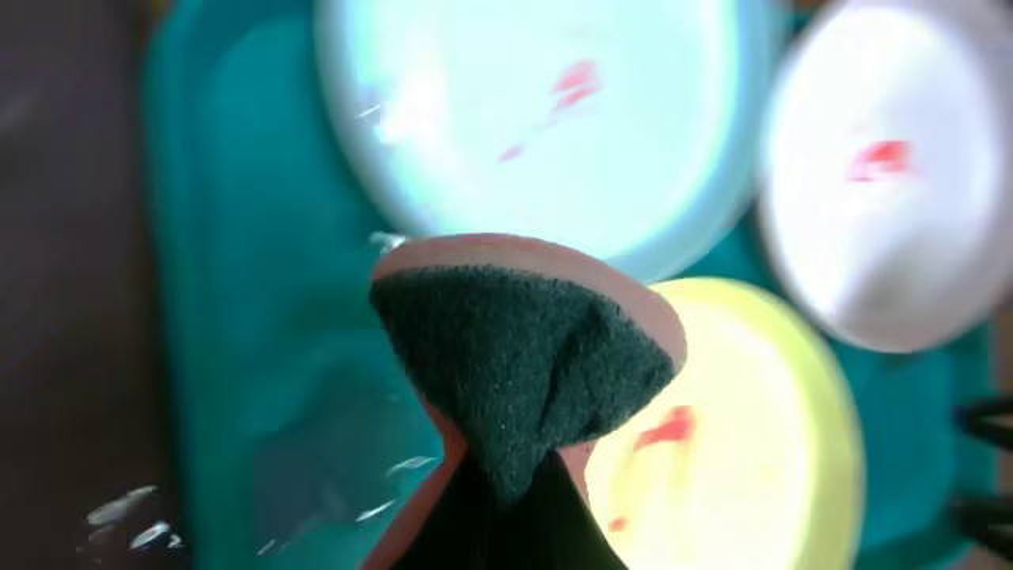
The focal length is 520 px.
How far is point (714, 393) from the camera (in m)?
0.239
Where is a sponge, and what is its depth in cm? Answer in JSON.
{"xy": [523, 357], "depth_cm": 7.6}
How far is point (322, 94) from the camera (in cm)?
18.3
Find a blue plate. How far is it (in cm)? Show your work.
Pixel: (538, 129)
Endpoints: (339, 140), (755, 140)
Size in the image = 755 - 339 = 416 px
Actual size ≈ 17.5 cm
Distance = focal length × actual size / size in the image = 520 × 17.5 / 416 = 21.9 cm
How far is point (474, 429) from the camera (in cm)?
7.8
